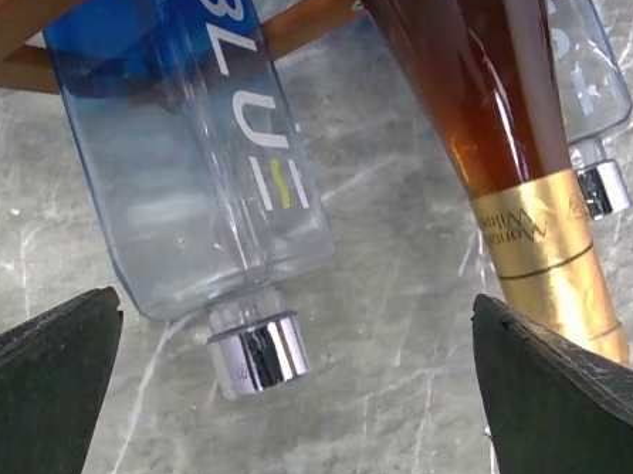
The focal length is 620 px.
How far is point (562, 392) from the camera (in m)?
0.094
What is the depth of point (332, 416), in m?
0.292
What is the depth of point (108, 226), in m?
0.209
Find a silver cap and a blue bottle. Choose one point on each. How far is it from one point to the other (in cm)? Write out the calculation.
Silver cap: pixel (260, 359), depth ~ 20.6 cm
Blue bottle: pixel (189, 139), depth ~ 19.1 cm
Offset across the image ~ 7.5 cm
Depth offset = 20.6 - 19.1 = 1.5 cm
Distance = sqrt(offset across the image**2 + depth offset**2) = sqrt(7.5**2 + 1.5**2) = 7.6 cm
